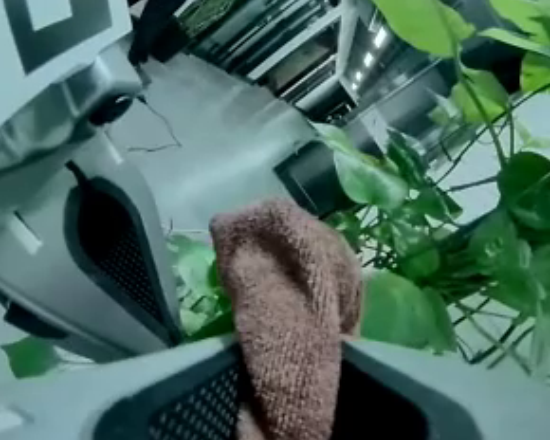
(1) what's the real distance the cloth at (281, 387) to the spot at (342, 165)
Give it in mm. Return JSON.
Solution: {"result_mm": 242}
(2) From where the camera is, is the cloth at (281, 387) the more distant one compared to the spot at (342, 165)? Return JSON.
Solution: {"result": false}
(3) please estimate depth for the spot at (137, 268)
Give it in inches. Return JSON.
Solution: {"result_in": 5.1}
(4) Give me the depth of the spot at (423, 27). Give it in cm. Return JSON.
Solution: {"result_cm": 33.6}
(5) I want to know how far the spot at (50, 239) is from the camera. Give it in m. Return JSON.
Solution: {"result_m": 0.080}
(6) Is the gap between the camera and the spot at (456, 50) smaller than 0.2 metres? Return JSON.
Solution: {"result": false}
